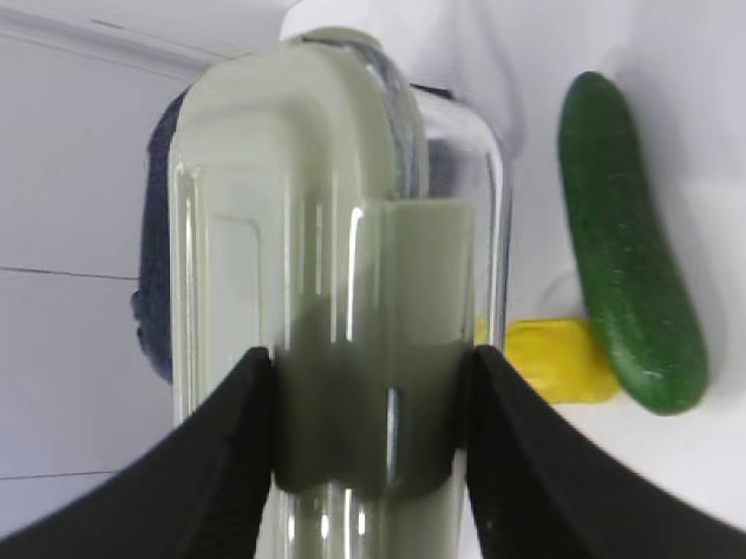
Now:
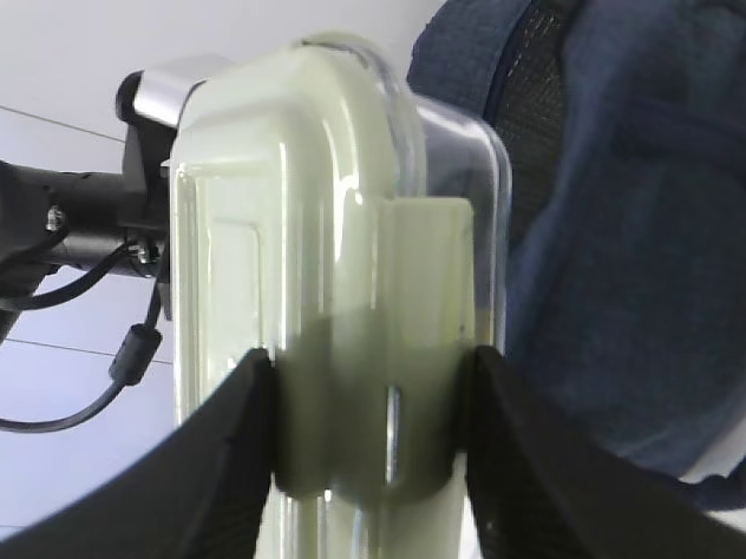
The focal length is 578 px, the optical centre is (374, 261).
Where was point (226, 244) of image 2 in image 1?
moved
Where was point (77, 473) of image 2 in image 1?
out of view
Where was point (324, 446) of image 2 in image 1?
moved
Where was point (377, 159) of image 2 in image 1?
moved
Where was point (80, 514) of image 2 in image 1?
on the gripper
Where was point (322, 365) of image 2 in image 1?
moved
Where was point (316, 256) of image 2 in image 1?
moved
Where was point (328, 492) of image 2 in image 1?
moved
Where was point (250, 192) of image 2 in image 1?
moved
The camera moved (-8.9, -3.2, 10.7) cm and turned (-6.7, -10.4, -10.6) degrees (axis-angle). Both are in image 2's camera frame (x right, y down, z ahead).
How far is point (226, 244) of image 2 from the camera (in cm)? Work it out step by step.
In image 1: it moved, so can't triangulate
Estimated depth ≈ 12.8 cm
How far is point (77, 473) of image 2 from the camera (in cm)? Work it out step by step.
In image 1: out of view, so can't triangulate
Estimated depth ≈ 116.0 cm
